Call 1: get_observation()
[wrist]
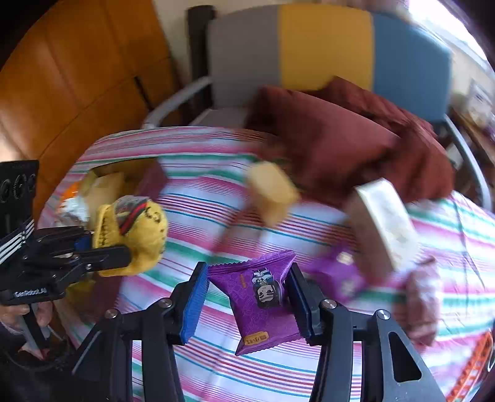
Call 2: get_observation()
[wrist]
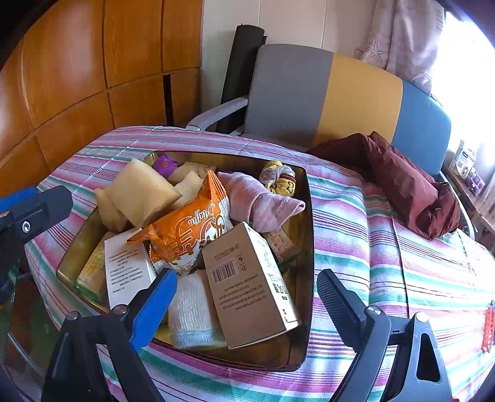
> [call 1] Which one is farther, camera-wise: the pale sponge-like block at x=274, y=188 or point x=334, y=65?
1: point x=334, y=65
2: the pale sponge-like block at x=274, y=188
1
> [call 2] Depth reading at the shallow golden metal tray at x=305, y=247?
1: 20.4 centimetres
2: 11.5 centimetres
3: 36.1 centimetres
1
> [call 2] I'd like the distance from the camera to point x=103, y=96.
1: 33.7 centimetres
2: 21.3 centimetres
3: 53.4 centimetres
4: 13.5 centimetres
3
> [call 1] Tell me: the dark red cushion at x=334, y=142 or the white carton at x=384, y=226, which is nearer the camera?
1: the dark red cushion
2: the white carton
2
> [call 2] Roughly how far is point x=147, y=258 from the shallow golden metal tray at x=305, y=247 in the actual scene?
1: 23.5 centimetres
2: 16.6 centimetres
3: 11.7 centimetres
2
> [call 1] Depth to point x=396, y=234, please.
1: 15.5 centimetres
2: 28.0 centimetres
1
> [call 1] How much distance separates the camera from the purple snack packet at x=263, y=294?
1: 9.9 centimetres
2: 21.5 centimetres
1
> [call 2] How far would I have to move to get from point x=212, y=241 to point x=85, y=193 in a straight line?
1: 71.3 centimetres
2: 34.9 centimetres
2
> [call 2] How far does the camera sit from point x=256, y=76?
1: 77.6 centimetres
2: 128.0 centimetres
1
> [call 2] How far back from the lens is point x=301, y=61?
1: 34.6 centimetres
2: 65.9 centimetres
2
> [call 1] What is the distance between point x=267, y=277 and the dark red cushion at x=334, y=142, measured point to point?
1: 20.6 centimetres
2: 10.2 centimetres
1
